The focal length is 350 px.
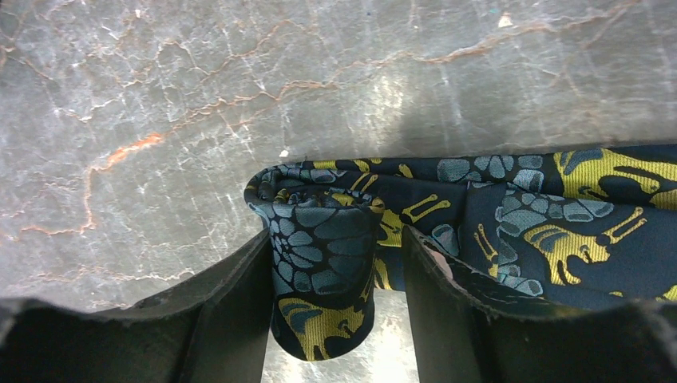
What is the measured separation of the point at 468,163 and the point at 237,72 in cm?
11.4

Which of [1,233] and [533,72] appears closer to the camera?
[533,72]

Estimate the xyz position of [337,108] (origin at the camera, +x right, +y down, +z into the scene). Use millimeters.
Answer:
(-3, -37, 152)

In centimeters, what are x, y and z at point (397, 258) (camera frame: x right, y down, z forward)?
(2.4, 2.9, 15.0)

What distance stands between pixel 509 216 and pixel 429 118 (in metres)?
0.048

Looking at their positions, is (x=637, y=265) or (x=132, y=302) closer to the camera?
(x=637, y=265)

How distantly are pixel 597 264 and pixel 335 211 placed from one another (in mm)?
93

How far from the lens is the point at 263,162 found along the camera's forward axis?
0.571ft

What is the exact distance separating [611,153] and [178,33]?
19.4 centimetres

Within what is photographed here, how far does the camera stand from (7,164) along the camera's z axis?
259 mm

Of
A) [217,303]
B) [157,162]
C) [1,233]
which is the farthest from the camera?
[1,233]

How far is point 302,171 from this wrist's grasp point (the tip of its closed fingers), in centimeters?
3.3

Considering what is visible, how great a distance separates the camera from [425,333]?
0.351 ft

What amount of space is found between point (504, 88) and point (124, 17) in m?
0.190

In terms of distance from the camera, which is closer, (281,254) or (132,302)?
(281,254)

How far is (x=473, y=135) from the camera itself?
135 mm

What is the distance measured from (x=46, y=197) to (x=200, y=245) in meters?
0.145

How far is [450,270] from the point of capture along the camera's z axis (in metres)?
0.096

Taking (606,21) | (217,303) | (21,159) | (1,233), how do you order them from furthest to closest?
(1,233) → (21,159) → (606,21) → (217,303)

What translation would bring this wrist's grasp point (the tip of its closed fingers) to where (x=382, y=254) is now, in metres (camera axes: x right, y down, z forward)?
(0.019, 0.009, 0.003)

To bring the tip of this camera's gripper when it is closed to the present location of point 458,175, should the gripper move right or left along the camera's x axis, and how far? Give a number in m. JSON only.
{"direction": "right", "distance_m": 0.047}

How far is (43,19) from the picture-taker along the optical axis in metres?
0.202

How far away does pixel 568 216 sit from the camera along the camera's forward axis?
120 millimetres

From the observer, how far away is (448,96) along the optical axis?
134 mm

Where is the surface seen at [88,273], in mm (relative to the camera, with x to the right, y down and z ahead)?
(-196, 62, 262)

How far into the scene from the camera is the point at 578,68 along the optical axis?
0.116 m

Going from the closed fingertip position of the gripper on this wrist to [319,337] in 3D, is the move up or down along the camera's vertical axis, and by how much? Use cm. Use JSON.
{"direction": "down", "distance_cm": 3.1}
